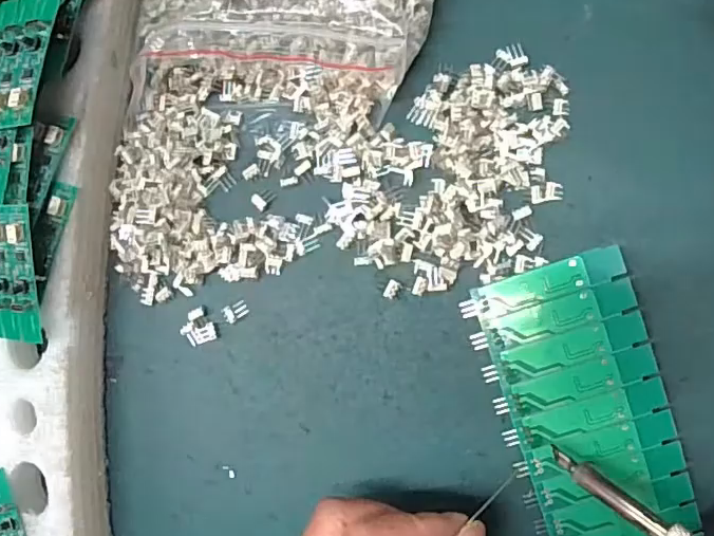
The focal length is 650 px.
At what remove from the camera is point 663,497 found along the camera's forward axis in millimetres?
231

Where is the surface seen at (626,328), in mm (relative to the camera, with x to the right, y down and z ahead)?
(107, 23, 242)

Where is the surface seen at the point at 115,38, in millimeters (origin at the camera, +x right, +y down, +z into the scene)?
(-124, -117, 296)

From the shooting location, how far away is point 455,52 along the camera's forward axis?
0.917 feet

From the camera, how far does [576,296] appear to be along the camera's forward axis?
0.249 m

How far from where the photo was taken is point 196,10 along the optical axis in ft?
0.941

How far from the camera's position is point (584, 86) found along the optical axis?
10.47 inches

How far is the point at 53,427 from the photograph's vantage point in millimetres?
271

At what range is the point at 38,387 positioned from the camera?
27.6 cm

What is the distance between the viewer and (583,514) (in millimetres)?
241

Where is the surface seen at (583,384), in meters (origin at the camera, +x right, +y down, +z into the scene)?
(0.090, 0.046, 0.245)

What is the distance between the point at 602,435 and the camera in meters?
0.241
